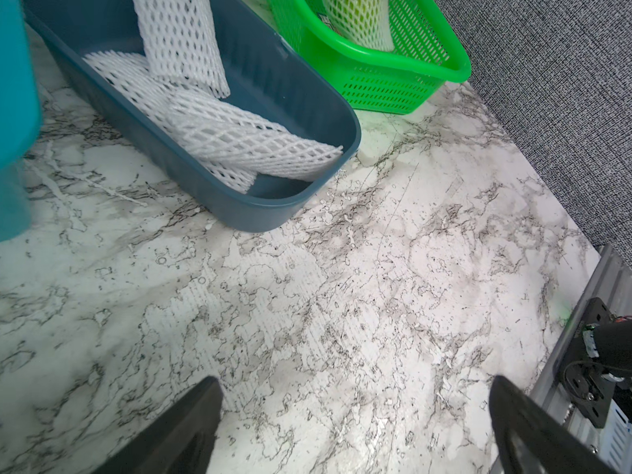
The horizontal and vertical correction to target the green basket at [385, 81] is 0.04 m right and 0.09 m up.
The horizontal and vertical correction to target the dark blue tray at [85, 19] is 0.21 m left and 0.13 m up.
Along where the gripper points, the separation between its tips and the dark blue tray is 0.20 m.
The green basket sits 0.33 m from the camera.
